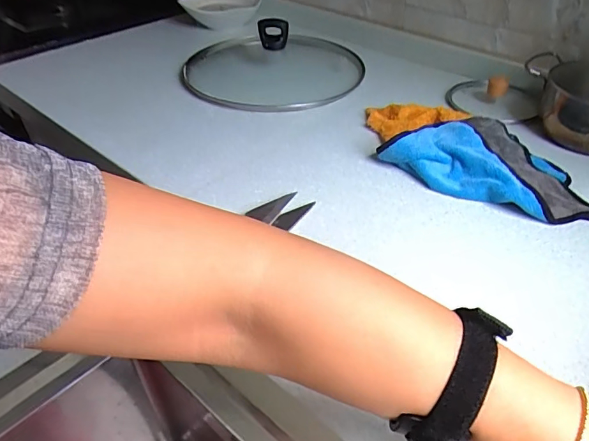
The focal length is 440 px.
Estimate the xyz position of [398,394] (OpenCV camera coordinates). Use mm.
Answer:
(49, 82, 204)

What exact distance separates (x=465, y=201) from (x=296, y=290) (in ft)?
1.289

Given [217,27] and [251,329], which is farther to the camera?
[217,27]

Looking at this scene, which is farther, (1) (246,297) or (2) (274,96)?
(2) (274,96)

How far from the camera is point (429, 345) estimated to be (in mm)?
204

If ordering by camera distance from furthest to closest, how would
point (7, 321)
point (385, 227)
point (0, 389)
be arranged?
point (385, 227) > point (0, 389) > point (7, 321)

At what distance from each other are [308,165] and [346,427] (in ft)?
1.143

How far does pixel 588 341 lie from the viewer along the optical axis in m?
0.372

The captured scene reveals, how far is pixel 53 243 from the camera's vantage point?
0.153 metres

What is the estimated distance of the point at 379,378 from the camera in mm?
201

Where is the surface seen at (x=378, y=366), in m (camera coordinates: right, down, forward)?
(0.038, 0.067, 0.199)

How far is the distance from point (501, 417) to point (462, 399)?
22 mm

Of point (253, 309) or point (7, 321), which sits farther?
point (253, 309)

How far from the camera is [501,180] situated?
50.5cm

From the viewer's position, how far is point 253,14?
0.988m

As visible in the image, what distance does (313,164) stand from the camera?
597 mm

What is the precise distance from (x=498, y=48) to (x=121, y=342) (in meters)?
0.792

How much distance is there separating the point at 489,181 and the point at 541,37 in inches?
14.42

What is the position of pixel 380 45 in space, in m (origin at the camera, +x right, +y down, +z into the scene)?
(0.175, -0.353, 0.883)

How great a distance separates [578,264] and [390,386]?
13.85 inches

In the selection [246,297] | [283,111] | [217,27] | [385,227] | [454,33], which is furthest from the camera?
[217,27]

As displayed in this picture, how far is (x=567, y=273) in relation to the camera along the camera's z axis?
434 mm

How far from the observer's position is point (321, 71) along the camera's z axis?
810 millimetres
